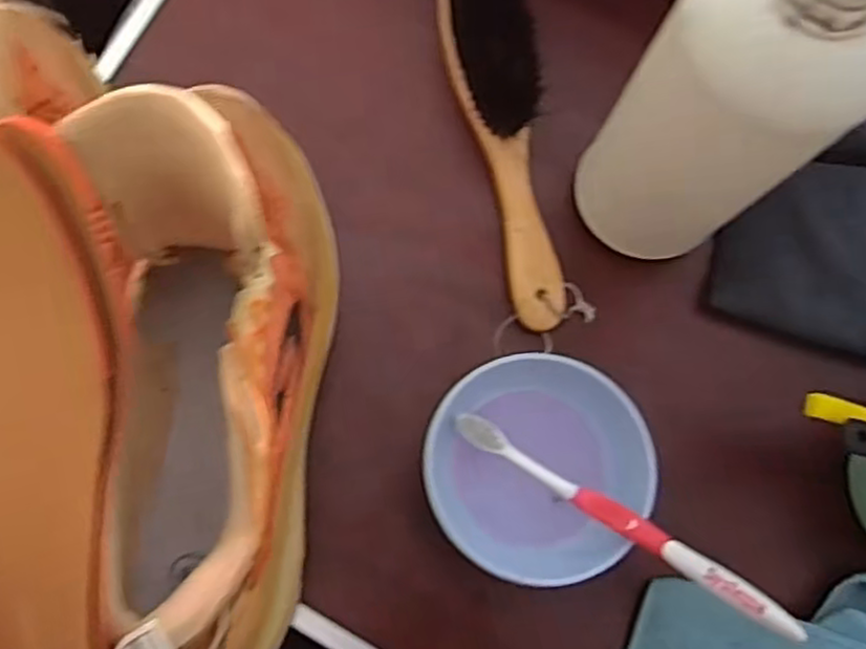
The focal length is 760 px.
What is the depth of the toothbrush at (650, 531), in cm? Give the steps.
Edges: (456, 419), (807, 635)
True size across the line of sight ≈ 20.2 cm
Size in the image = √((807 − 456)² + (635 − 419)²) = 412 px
Distance from the camera = focal length × true size ÷ size in the image = 760 × 20.2 ÷ 412 = 37.3 cm
